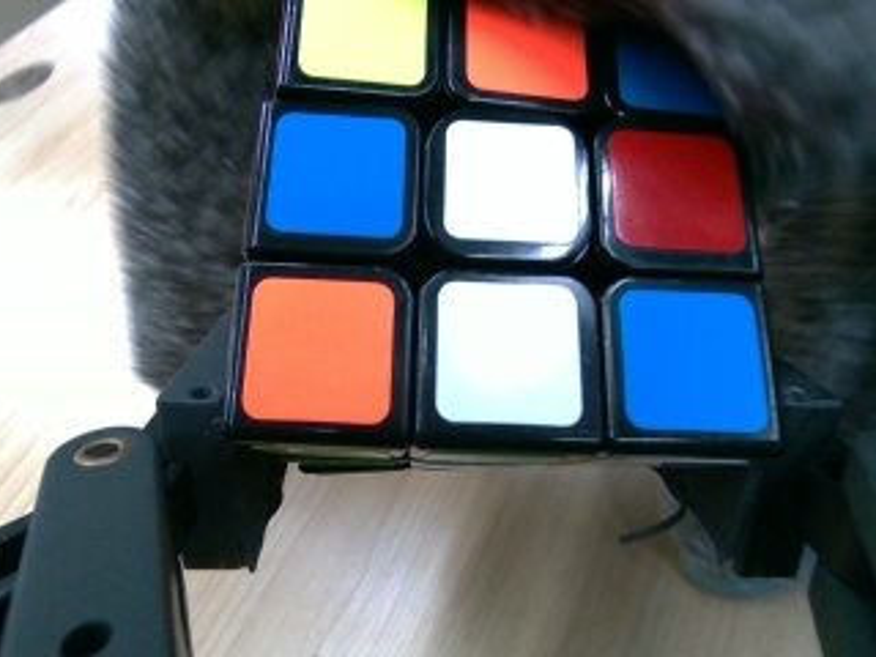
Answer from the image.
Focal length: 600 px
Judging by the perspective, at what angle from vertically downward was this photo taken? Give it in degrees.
39°.
